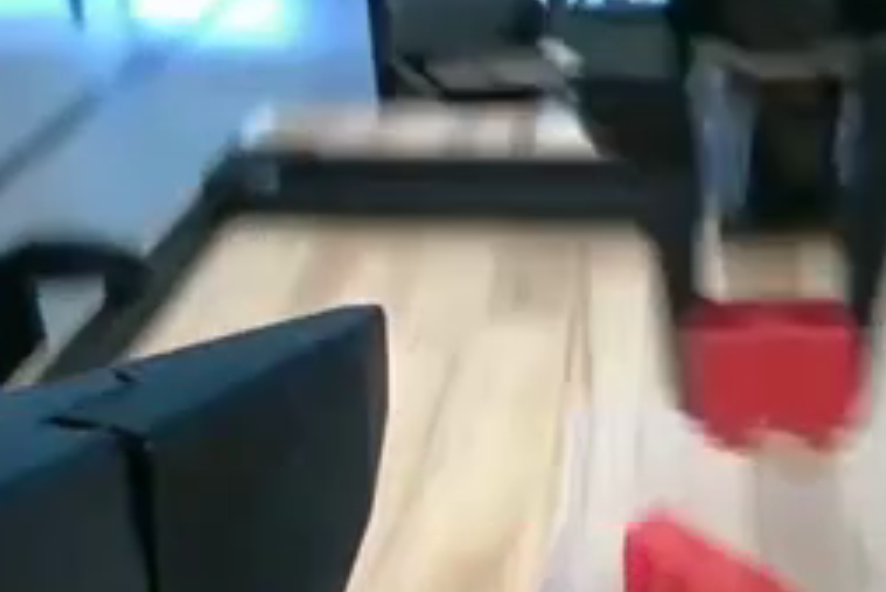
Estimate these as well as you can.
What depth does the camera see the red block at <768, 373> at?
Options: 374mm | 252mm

252mm

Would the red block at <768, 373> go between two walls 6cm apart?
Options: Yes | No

Yes

